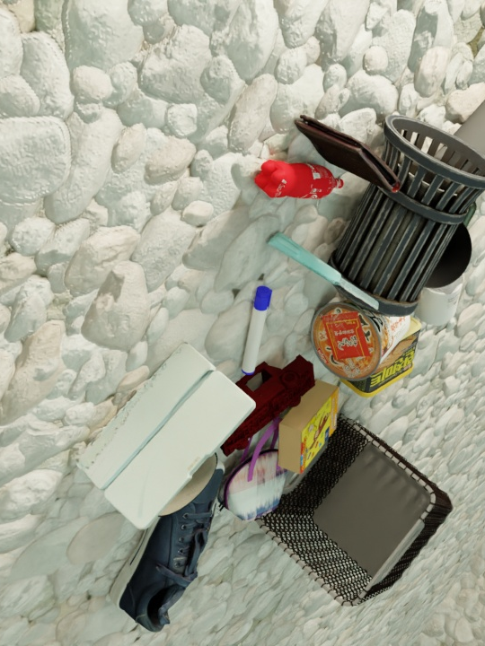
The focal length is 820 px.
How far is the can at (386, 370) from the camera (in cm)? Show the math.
Edge pixels: (345, 385), (420, 321)
Actual size across the view ≈ 16.5 cm
Size in the image = sqrt((420 - 345)^2 + (385 - 321)^2) = 99 px
Depth = focal length * actual size / size in the image = 820 * 16.5 / 99 = 136.7 cm
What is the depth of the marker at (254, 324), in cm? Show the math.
Edge pixels: (265, 285), (246, 375)
Actual size across the view ≈ 12.3 cm
Size in the image = sqrt((265 - 246)^2 + (375 - 285)^2) = 92 px
Depth = focal length * actual size / size in the image = 820 * 12.3 / 92 = 109.6 cm
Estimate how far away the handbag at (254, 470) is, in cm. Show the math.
Edge pixels: (279, 419), (220, 501)
Actual size across the view ≈ 16.1 cm
Size in the image = sqrt((279 - 220)^2 + (501 - 419)^2) = 101 px
Depth = focal length * actual size / size in the image = 820 * 16.1 / 101 = 130.7 cm
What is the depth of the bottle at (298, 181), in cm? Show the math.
Edge pixels: (254, 178), (343, 181)
Actual size across the view ≈ 10.6 cm
Size in the image = sqrt((343 - 254)^2 + (181 - 178)^2) = 89 px
Depth = focal length * actual size / size in the image = 820 * 10.6 / 89 = 97.7 cm
